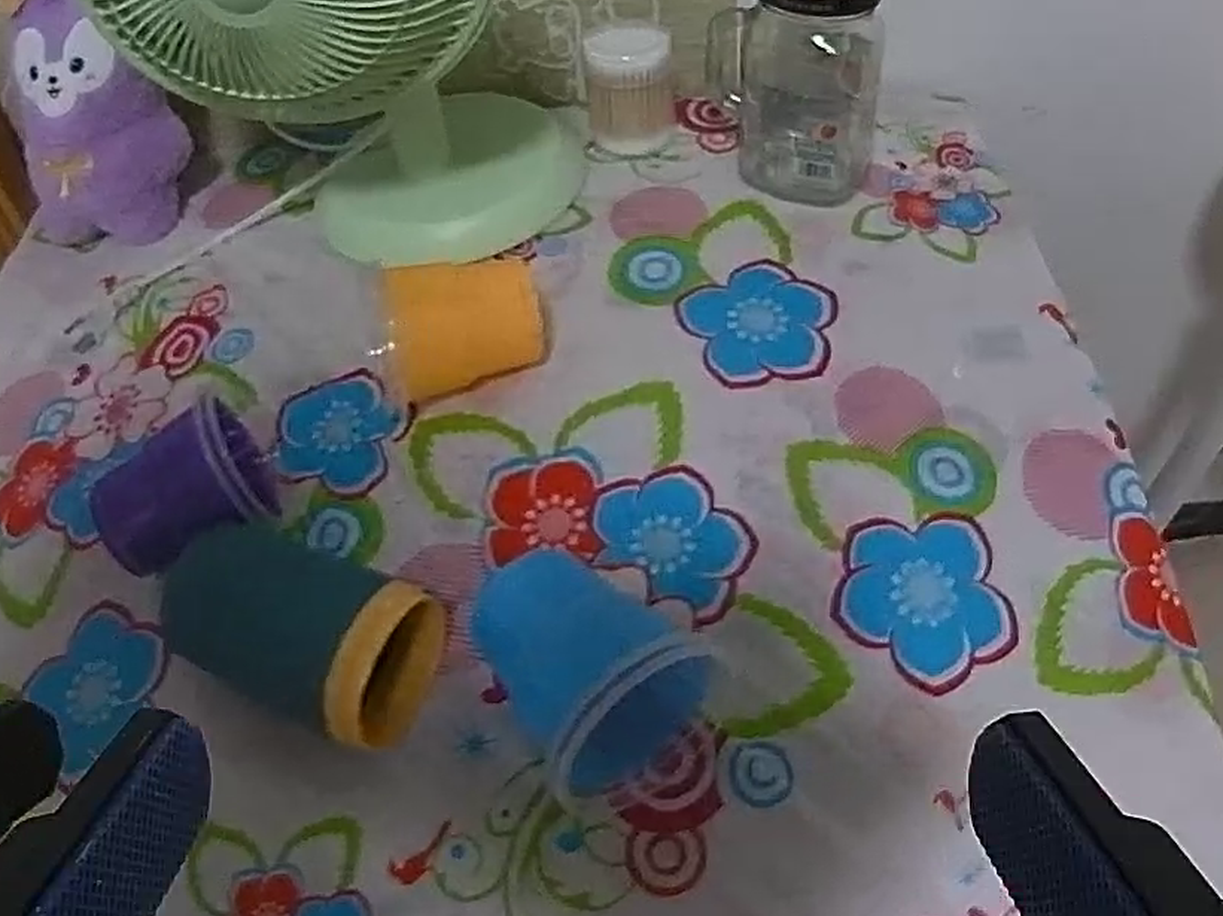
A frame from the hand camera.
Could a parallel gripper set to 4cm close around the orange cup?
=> No.
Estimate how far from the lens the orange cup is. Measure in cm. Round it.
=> 42
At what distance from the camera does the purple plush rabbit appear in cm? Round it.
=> 52
